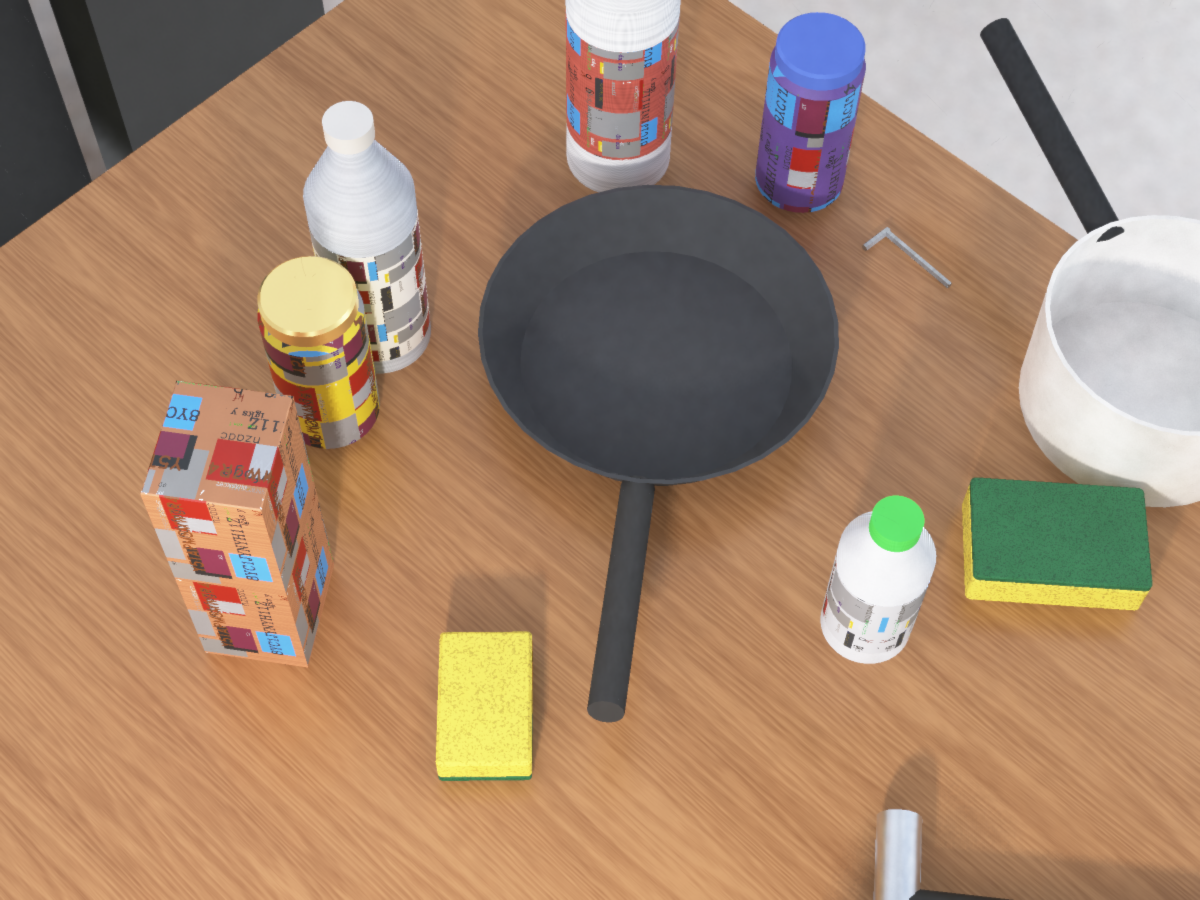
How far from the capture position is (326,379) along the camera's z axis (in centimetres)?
116.3

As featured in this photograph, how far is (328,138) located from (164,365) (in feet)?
0.839

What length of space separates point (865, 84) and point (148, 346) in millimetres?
1571

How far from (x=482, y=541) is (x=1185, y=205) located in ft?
5.321

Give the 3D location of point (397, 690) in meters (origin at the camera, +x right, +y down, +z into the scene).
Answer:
(-0.125, 0.149, 1.153)

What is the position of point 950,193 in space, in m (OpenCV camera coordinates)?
(0.255, -0.187, 1.356)

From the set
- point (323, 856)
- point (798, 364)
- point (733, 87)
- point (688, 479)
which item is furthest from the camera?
point (733, 87)

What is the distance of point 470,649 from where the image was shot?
3.732ft

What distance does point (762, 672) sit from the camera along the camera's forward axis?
116.2cm

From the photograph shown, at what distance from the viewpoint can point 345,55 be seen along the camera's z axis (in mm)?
1417

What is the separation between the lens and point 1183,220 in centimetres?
122.6

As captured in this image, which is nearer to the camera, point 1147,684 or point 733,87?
point 1147,684

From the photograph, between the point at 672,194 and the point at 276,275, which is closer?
the point at 276,275

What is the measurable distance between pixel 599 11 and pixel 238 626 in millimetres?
450

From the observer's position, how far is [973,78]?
2.631 m

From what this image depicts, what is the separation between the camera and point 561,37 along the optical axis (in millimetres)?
1429

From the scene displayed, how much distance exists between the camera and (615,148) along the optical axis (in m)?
1.306
